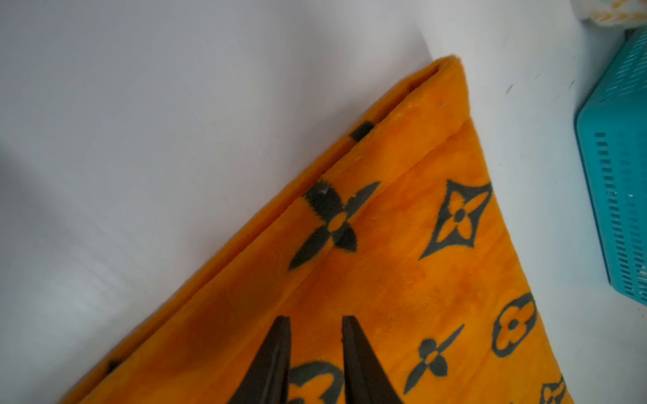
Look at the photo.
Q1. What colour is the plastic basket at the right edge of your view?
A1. It is teal.

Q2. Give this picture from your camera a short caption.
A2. Gripper over folded orange patterned cloth

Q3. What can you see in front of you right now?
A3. A piece of soft patterned fabric lies folded on a pale surface below two dark gripper fingertips, with part of a plastic basket at the right edge.

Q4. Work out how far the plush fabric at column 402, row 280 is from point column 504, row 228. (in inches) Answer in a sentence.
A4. I'd say 4.2 inches.

